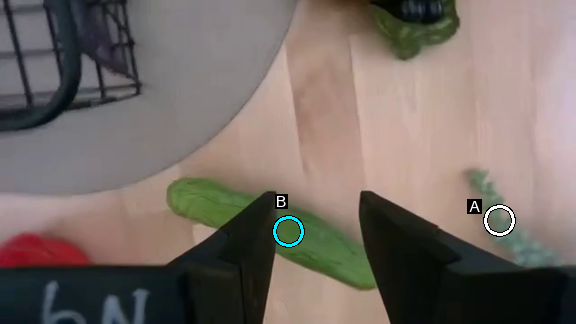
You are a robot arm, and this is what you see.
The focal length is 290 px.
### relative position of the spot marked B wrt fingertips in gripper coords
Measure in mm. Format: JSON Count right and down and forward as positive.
{"right_mm": -7, "down_mm": 58, "forward_mm": 71}

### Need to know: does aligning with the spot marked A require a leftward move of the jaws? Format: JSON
{"estimate": false}

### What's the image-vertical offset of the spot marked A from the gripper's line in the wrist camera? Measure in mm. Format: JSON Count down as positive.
{"down_mm": 76}

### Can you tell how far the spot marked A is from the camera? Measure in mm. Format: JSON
{"estimate_mm": 240}

